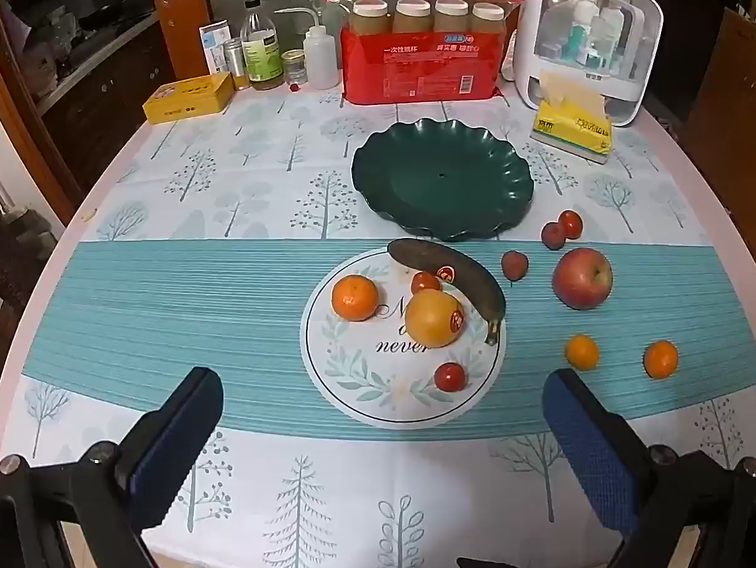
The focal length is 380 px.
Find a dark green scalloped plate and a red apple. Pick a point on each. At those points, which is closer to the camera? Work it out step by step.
Dark green scalloped plate: at (442, 176), depth ≈ 50.3 cm
Red apple: at (580, 277), depth ≈ 34.1 cm
Depths: 34.1 < 50.3
Closer: red apple
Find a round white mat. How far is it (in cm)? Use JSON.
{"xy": [406, 394], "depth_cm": 32.9}
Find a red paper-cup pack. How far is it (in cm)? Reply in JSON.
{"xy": [418, 47], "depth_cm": 54.8}
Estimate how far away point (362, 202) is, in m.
0.485
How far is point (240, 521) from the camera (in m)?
0.254
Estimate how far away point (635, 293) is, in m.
0.383
